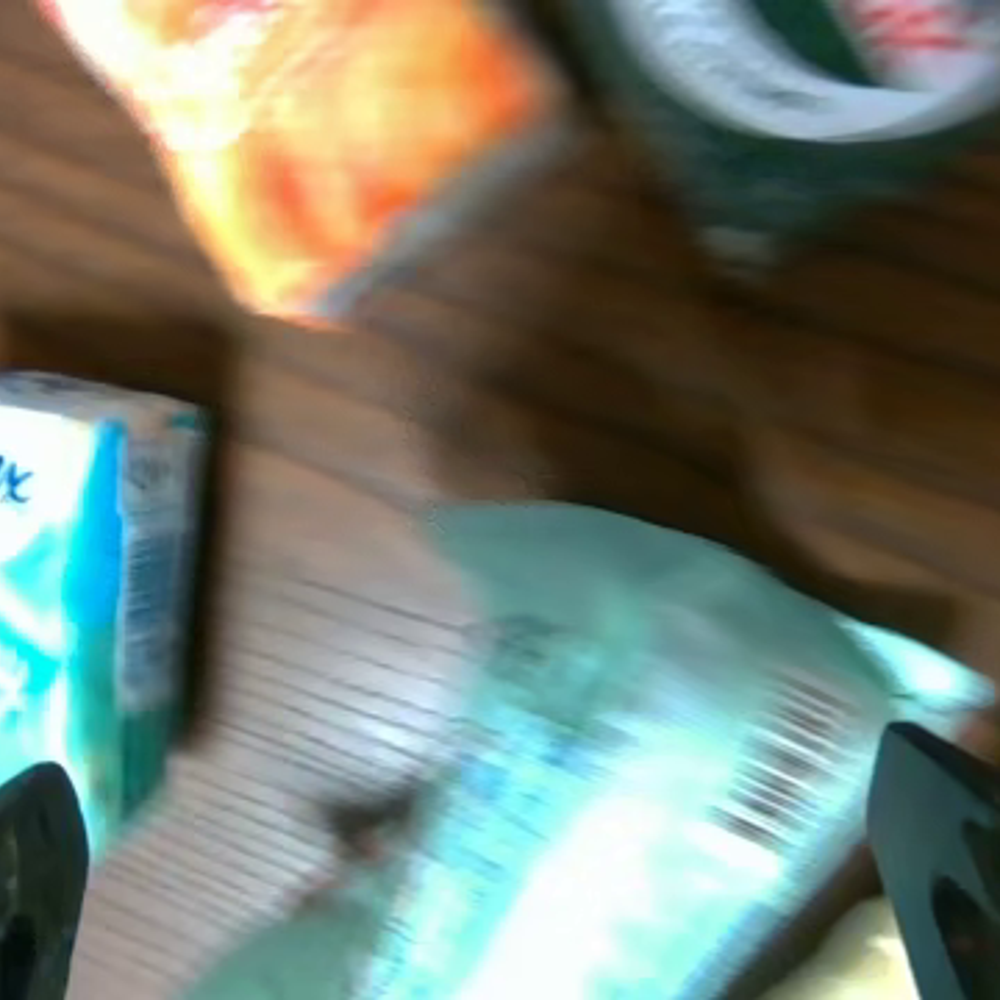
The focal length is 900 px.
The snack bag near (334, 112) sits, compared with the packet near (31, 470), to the right in the photo.
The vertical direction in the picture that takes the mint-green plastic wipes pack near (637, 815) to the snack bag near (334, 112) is up.
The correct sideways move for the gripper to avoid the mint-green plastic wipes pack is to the left.
